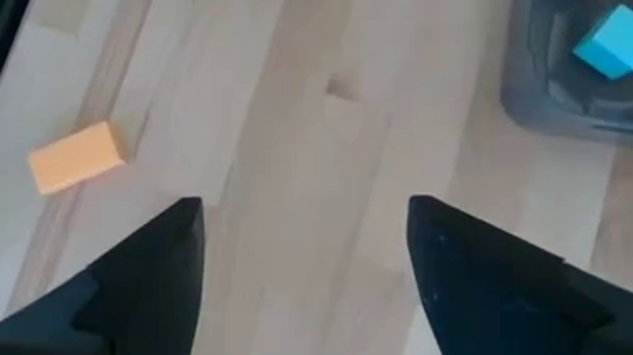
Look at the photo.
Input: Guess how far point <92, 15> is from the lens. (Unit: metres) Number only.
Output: 0.38
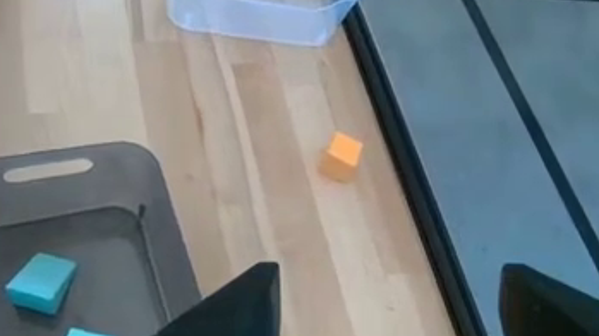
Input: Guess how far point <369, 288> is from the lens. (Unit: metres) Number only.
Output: 0.50
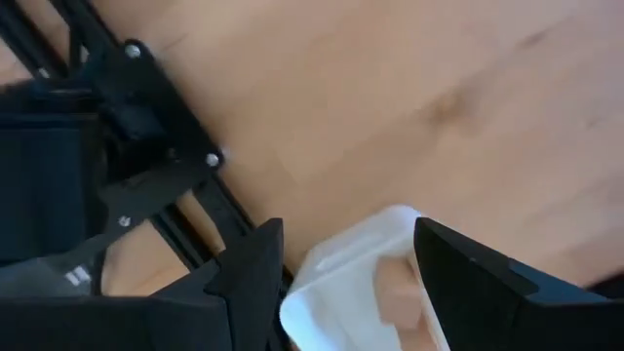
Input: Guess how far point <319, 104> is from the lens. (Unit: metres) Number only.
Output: 0.28
